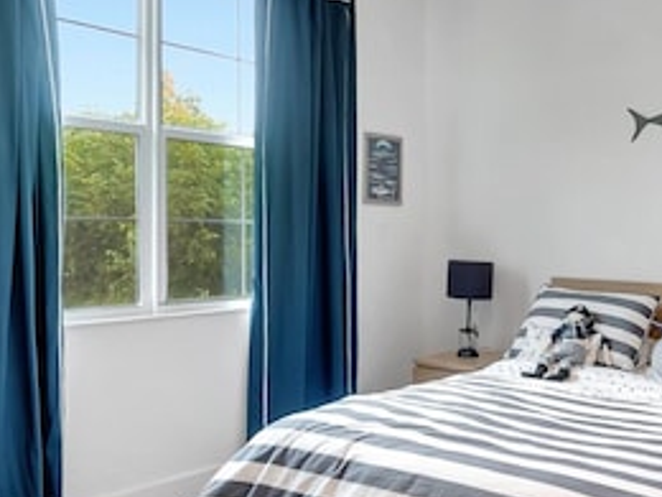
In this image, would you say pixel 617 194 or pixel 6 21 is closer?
pixel 6 21

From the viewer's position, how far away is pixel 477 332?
4.36 meters

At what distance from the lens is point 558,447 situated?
219cm

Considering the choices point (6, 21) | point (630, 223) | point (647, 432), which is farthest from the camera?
point (630, 223)

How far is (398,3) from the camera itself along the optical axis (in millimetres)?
4366

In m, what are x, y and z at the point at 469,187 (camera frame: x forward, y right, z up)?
(4.41, 0.80, 0.35)

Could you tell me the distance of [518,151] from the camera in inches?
164

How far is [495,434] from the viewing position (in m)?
2.33

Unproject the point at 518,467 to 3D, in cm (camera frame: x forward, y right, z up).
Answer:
(204, 49, -57)

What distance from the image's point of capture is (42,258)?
9.81ft

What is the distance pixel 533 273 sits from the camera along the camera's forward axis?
162 inches

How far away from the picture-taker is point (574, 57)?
12.9 feet

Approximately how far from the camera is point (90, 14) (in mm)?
3269

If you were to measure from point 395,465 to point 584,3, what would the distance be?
2745mm

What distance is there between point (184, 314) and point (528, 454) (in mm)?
1844

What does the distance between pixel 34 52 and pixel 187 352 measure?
4.50 feet

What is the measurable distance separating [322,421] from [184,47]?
184 cm

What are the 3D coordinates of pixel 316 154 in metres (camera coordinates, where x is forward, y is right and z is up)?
(3.86, -0.05, 0.46)

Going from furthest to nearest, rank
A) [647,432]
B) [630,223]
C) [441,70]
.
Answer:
[441,70] → [630,223] → [647,432]

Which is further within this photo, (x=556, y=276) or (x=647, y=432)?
(x=556, y=276)

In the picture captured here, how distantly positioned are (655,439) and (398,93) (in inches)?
104

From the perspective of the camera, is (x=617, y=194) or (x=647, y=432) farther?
(x=617, y=194)

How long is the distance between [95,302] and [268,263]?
29.3 inches
